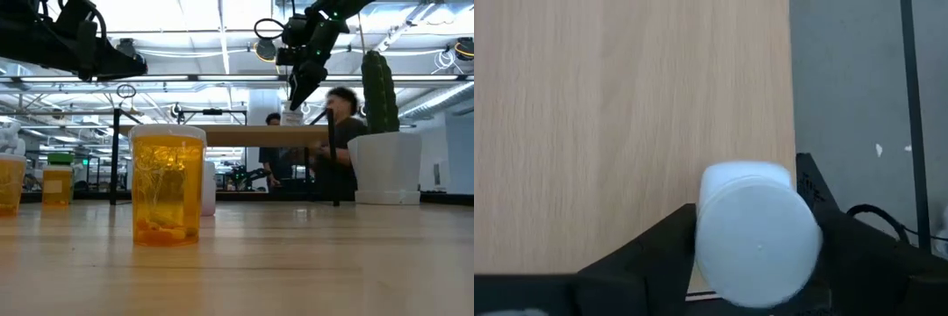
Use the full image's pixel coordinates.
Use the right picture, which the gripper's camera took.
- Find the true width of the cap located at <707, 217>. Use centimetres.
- approximately 3.8 centimetres
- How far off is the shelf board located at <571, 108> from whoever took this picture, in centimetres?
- approximately 16.4 centimetres
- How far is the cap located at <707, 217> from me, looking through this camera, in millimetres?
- approximately 86 millimetres
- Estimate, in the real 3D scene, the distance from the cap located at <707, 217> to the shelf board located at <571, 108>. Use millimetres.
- approximately 122 millimetres
